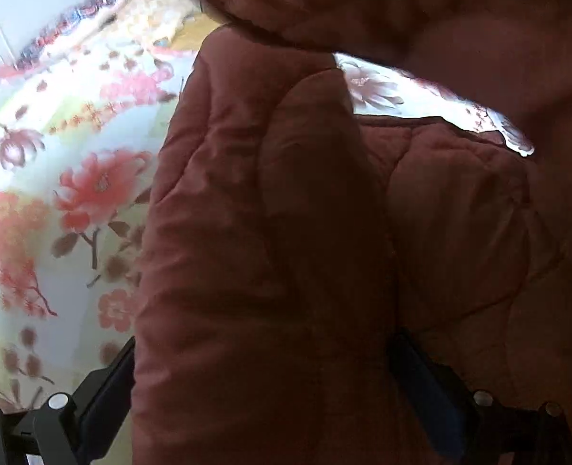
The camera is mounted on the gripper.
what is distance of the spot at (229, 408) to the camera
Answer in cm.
6.5
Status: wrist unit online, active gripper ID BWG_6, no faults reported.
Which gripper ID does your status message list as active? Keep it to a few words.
BWG_6
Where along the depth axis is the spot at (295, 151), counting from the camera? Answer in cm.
9.7
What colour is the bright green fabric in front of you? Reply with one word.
Brown
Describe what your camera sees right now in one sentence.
A reddish-brown, padded-looking piece of fabric fills most of the view over a pale surface with a floral pattern, with black gripper fingers at the bottom edge.
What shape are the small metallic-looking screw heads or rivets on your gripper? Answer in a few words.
Small and round
